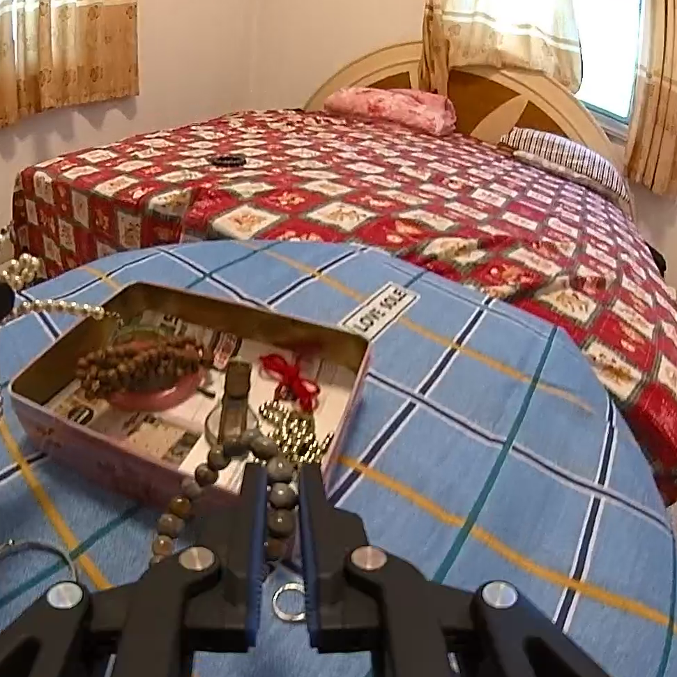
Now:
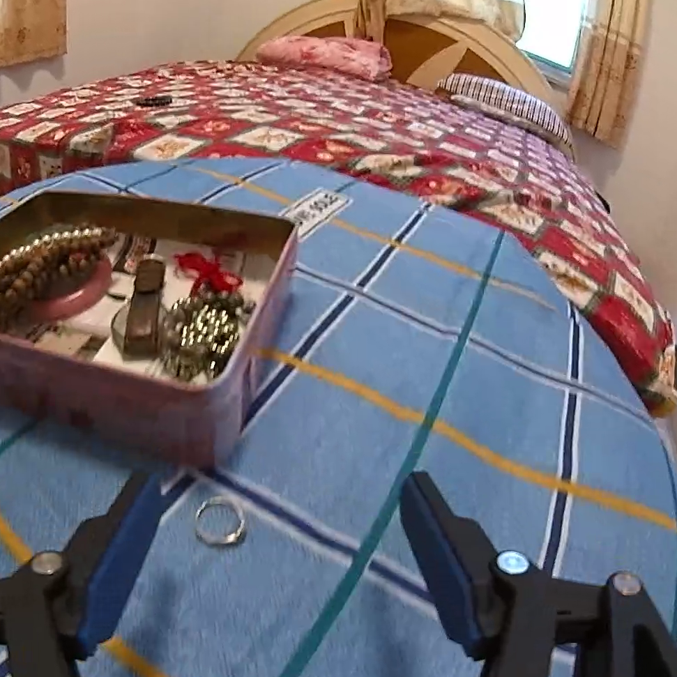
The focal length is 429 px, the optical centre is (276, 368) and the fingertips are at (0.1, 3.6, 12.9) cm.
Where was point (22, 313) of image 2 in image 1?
[121, 402]
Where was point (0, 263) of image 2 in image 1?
[101, 353]
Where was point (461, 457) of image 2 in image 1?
[491, 557]
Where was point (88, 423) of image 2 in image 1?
[187, 514]
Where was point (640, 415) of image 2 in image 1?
[655, 516]
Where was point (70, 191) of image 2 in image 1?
[162, 284]
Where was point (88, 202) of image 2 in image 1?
[180, 298]
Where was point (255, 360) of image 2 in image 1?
[330, 468]
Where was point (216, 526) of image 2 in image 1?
[289, 606]
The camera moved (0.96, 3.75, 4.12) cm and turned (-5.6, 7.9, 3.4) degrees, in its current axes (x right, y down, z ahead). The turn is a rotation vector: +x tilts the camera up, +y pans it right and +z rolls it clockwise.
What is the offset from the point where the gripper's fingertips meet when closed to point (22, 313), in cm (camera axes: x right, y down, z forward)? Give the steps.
In image 1: (121, 402)
Lens distortion: too large to triangulate
Depth ≈ 22.9 cm
Right of the camera ≈ -15.6 cm
Down from the camera ≈ -3.4 cm
From the fingertips = (right, down, depth) − fingertips = (-15.6, -3.4, 22.9) − (0.1, 3.6, 12.9) = (-15.7, -7.0, 10.0) cm
Would the fingertips close on that exact spot? no
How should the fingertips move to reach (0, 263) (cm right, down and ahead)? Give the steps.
In image 1: (101, 353)
Lens distortion: too large to triangulate
Depth ≈ 20.9 cm
Right of the camera ≈ -16.3 cm
Down from the camera ≈ -6.2 cm
From the fingertips = (right, down, depth) − fingertips = (-16.3, -6.2, 20.9) − (0.1, 3.6, 12.9) = (-16.4, -9.8, 8.0) cm
Would the fingertips close on that exact spot? no
